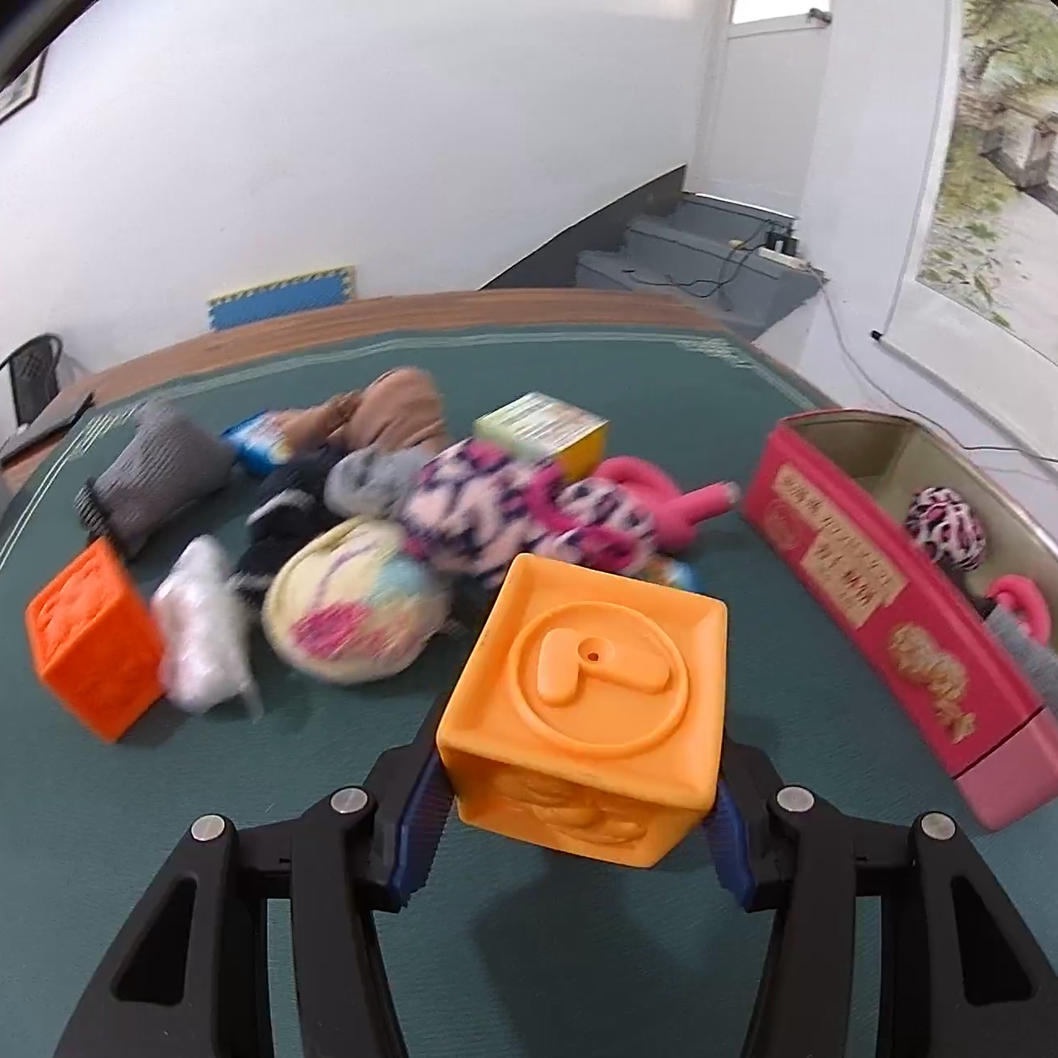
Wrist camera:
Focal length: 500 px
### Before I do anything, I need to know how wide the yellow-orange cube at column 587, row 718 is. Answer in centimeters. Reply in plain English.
Edge to edge, the yellow-orange cube at column 587, row 718 spans 5.2 cm.

